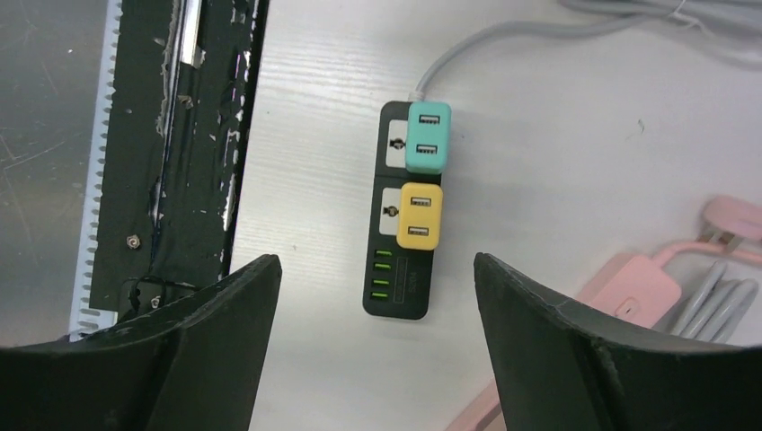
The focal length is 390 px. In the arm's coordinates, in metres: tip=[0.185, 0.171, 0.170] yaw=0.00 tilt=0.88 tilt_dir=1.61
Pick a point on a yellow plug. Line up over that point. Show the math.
Yellow plug: pixel (419, 226)
Spot straight below the gripper: (385, 237)
Error right in the picture ≈ 0.022 m
Error up in the picture ≈ 0.010 m
Picture right, in the arm's axes = (cos(yaw), sin(yaw)) = (cos(0.00), sin(0.00)) = (1.000, 0.000)
Picture up, in the arm's axes = (-sin(yaw), cos(yaw)) = (0.000, 1.000)
Move = error right × picture right + error up × picture up = 0.022 × (1.000, 0.000) + 0.010 × (0.000, 1.000) = (0.022, 0.010) m
Goal = tip + move = (0.185, 0.171) + (0.022, 0.010) = (0.207, 0.181) m
Distance to move = √(0.022² + 0.010²) = 0.024 m
Already lined up (within 0.02 m)? 0.024 ≥ 0.02, so no
